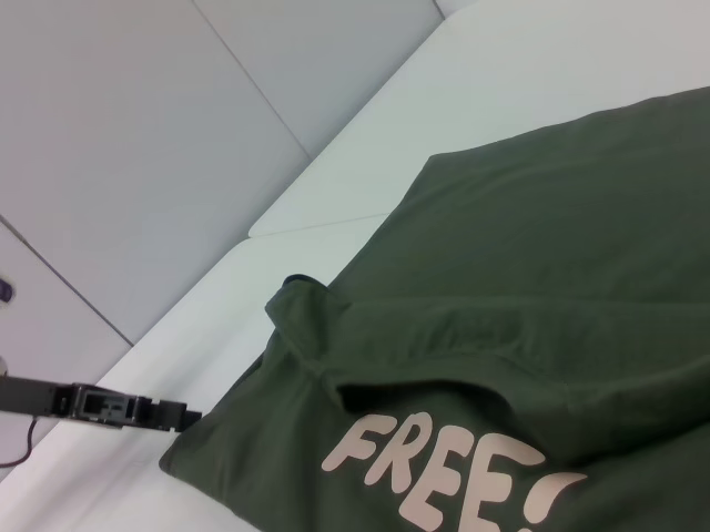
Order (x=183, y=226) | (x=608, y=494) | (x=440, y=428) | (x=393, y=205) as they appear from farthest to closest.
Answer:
(x=183, y=226) > (x=393, y=205) > (x=440, y=428) > (x=608, y=494)

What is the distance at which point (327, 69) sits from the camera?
1.08 m

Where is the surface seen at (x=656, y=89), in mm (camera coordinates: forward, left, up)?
(540, -234, 142)

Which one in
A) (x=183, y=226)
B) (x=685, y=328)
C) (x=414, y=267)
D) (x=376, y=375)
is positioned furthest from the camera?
(x=183, y=226)

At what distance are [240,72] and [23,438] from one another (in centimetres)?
56.4

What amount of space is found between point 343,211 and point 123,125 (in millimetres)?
324

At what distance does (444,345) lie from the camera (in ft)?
1.42

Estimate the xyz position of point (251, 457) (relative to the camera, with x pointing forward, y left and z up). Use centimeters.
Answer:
(46.7, 7.6, -13.1)

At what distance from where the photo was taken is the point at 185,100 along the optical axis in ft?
3.06

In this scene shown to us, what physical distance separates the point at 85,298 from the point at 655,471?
2.417 ft

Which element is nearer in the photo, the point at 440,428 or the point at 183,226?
the point at 440,428

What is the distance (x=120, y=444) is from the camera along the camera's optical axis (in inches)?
25.59

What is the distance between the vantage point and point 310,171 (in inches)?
39.84

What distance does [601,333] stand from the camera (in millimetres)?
352

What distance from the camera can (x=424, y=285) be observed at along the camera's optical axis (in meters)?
0.51

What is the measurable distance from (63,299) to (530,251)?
604mm

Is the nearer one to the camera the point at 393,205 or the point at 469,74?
the point at 393,205

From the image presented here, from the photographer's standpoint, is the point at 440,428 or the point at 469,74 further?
the point at 469,74

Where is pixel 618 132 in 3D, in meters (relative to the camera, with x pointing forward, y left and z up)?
(0.517, -0.196, 0.103)

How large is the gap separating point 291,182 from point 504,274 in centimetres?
62.7

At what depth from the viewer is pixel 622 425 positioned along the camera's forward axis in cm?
27.2

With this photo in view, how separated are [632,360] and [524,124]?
1.230 feet

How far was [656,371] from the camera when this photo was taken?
0.31 m
